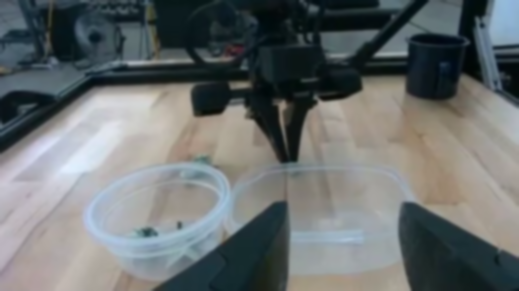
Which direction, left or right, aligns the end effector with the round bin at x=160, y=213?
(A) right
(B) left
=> (B)
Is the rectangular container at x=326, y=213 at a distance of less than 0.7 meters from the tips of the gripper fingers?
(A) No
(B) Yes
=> (B)
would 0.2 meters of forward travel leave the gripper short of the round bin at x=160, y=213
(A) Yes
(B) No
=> (A)
